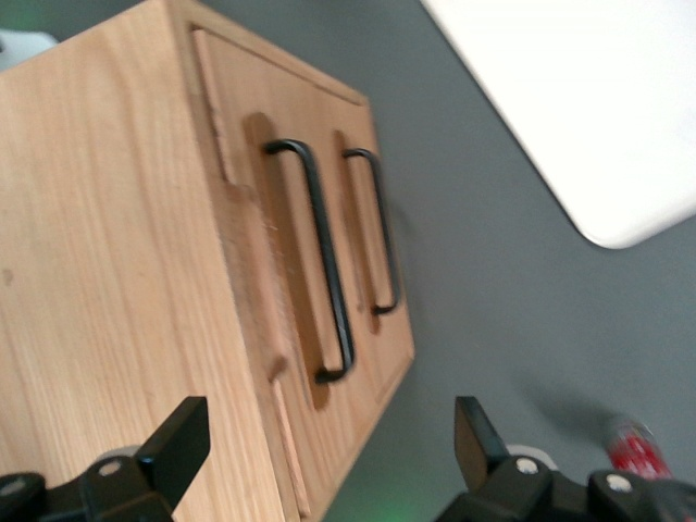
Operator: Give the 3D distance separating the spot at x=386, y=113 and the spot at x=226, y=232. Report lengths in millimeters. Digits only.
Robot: 349
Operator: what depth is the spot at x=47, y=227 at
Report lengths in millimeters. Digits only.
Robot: 282
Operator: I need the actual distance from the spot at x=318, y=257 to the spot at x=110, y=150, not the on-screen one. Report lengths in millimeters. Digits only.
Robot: 157
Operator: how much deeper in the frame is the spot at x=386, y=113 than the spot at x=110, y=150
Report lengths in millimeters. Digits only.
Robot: 273
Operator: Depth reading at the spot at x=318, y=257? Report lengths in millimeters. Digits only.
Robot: 330
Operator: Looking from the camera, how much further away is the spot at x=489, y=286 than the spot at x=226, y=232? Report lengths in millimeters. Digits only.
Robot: 281
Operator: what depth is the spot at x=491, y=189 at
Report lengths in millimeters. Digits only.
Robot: 496
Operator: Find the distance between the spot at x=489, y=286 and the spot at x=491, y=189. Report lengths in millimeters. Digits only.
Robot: 119
